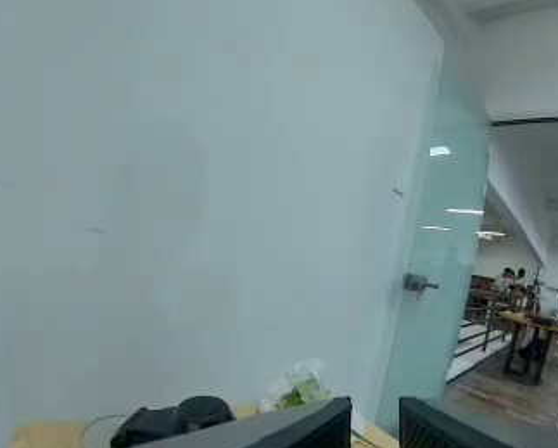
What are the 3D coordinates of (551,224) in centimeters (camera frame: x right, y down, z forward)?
(274.4, -13.8, 174.0)

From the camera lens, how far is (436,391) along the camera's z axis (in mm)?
1260

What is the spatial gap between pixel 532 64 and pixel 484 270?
239.0 centimetres

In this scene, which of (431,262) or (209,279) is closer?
(209,279)

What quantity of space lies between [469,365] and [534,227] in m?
1.746

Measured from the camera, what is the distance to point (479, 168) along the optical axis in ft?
4.699

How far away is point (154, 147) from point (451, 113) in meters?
1.451

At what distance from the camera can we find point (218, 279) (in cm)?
74.0

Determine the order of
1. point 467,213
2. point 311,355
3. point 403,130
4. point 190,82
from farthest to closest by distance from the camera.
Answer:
point 467,213
point 403,130
point 311,355
point 190,82

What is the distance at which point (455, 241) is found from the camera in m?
1.302

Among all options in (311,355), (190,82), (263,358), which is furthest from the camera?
(311,355)

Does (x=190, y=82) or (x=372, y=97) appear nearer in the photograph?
(x=190, y=82)

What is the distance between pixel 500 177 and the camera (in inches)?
78.20

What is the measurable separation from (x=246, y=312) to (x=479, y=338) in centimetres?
344.6

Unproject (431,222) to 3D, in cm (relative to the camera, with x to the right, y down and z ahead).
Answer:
(75.9, -3.1, 117.9)

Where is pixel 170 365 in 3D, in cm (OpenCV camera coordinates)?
(-31.2, 35.8, 65.8)

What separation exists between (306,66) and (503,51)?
80.91 inches

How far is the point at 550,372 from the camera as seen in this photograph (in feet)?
5.482

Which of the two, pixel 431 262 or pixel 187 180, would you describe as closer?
pixel 187 180

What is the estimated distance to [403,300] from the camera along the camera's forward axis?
3.441 ft

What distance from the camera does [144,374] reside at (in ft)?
2.052

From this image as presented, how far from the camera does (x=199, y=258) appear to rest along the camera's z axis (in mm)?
718

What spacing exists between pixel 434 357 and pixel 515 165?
1973 millimetres
